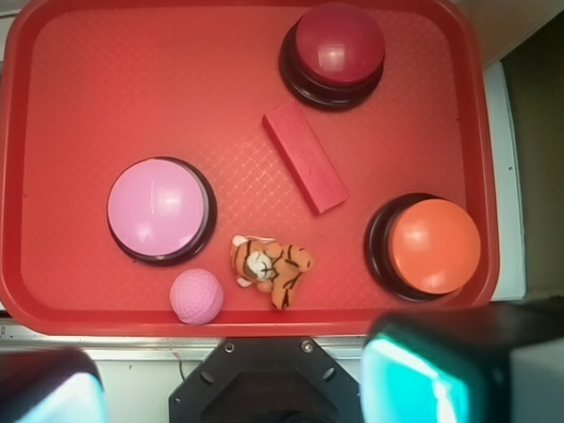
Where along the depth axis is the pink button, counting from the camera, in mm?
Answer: 252
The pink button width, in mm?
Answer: 74
